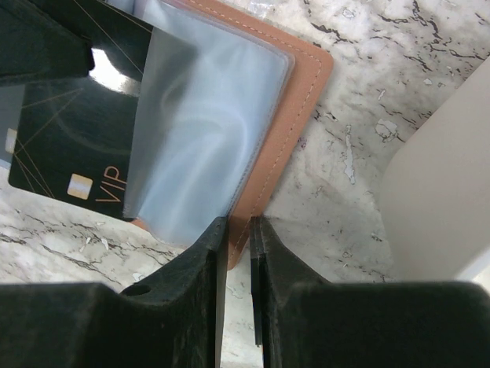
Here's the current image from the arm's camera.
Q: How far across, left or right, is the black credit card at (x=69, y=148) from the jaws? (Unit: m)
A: left by 0.070 meters
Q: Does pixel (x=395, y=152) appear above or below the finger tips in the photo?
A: above
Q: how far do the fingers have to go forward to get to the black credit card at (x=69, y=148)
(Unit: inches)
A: 0.8 inches
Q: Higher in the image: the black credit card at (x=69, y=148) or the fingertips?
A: the black credit card at (x=69, y=148)
